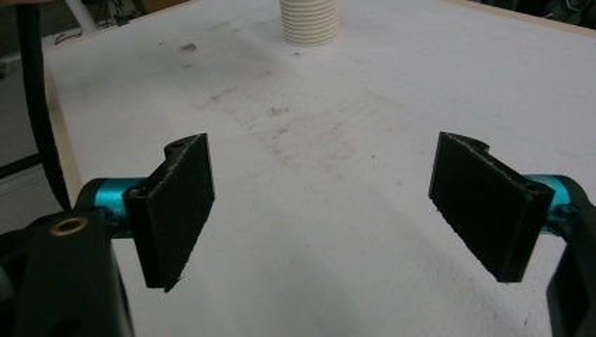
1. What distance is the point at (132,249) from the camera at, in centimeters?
20.5
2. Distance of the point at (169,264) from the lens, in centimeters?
7.8
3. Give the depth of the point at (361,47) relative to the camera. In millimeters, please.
368
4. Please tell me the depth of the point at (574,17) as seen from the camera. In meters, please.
1.255
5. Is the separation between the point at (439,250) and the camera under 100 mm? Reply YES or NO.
NO.
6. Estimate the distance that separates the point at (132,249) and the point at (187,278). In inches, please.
1.9
